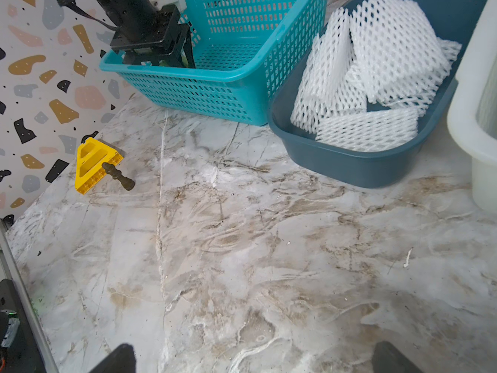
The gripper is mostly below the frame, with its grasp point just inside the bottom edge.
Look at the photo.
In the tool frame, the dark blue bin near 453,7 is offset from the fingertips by 219 millimeters right, 154 millimeters up and 287 millimeters forward.
